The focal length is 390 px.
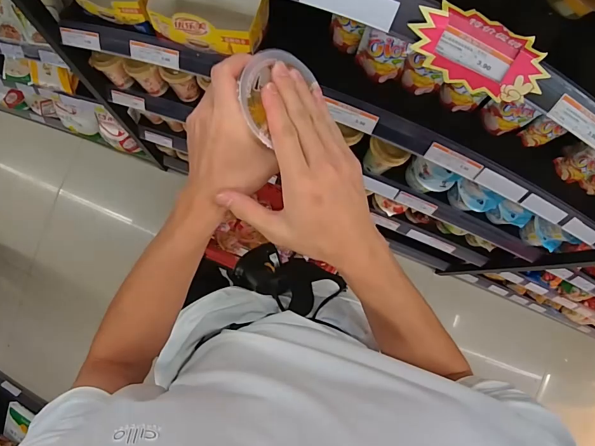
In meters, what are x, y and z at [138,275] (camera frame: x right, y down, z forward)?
(-0.153, 0.050, 0.352)

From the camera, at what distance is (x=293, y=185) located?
30.5 cm

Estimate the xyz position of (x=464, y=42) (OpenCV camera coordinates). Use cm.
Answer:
(16.8, -18.0, 33.4)

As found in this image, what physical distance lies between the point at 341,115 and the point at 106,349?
0.459 meters

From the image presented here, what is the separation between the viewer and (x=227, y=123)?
11.57 inches

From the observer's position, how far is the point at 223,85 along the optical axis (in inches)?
11.26

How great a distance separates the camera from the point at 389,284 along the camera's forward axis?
35.3 centimetres

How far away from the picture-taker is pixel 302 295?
522mm

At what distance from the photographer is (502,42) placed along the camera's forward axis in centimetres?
31.8

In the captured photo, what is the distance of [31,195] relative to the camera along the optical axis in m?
1.359

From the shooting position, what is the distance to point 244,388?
0.281 meters

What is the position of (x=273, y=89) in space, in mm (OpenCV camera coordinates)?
(-18, -109, 303)

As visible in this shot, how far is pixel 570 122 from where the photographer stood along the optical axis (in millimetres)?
352
